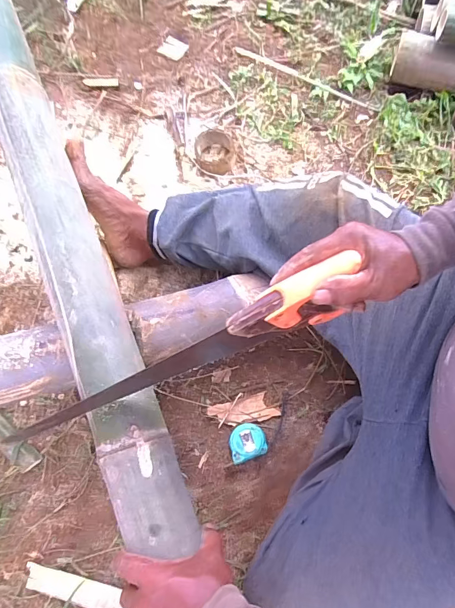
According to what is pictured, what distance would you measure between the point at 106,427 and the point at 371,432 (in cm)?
31.7

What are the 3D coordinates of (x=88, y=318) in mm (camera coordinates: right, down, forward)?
(-165, 28, 513)

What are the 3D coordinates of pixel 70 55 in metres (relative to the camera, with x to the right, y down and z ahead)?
(-0.336, -0.550, 1.057)

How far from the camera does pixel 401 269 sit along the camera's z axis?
13.10 inches

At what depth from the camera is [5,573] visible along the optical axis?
575 mm

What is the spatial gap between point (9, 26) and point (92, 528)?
813 millimetres

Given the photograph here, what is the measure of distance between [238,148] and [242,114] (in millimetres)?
83

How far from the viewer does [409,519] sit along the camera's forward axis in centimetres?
36.0

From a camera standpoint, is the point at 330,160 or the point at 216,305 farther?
the point at 330,160

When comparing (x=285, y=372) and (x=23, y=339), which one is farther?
(x=285, y=372)

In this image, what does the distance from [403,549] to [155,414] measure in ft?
1.089

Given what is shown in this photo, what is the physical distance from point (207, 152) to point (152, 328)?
466 millimetres

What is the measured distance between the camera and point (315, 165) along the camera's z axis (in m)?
0.827

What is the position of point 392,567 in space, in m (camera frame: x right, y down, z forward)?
(0.183, 0.291, 0.348)

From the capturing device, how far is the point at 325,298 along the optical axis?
334mm

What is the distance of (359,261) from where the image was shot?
1.104 ft

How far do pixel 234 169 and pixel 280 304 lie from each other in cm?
55.2

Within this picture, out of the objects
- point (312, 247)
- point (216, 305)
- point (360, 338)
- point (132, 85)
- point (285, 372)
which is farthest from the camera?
point (132, 85)

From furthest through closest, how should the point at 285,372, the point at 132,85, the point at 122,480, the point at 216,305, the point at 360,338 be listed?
the point at 132,85, the point at 285,372, the point at 216,305, the point at 360,338, the point at 122,480

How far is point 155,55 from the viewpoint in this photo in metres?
1.027

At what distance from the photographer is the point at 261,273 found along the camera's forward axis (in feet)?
1.941

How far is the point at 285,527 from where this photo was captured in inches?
17.49

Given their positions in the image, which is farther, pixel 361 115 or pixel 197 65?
pixel 197 65
